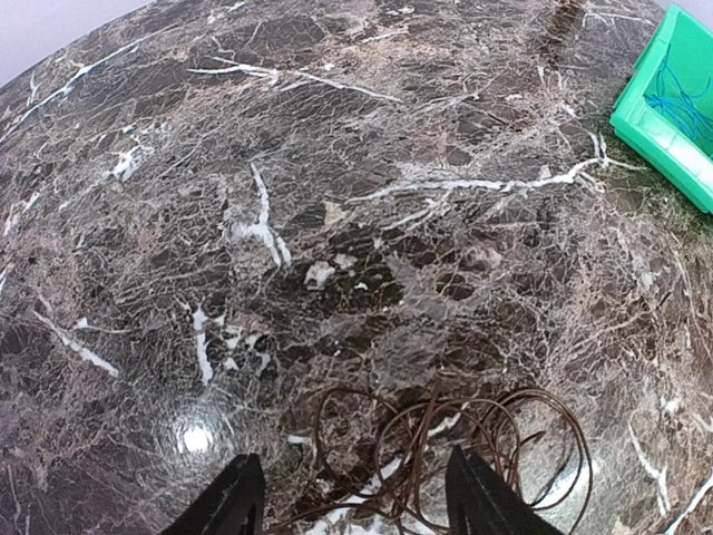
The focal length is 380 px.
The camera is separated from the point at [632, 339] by 18 cm.
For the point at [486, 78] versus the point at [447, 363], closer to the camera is the point at [447, 363].
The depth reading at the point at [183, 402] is 17 cm.
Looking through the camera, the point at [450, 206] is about 21 cm away.
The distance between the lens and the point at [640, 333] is 18 cm.
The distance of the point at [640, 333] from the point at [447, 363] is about 12 cm.
